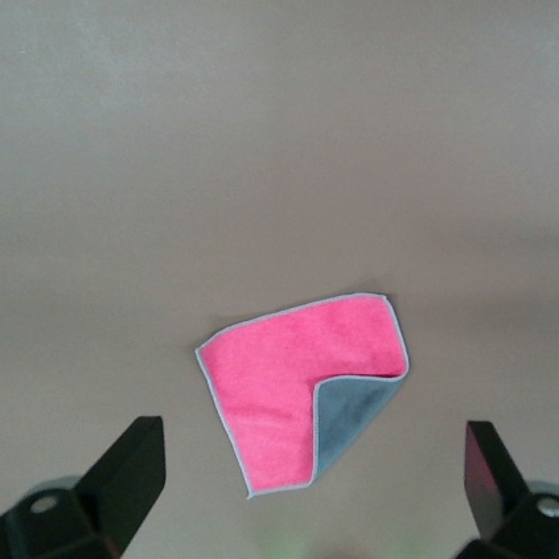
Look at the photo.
The scene depth at the towel at (276, 387) is 625mm.
The real-world width of the towel at (276, 387) is close to 245mm.
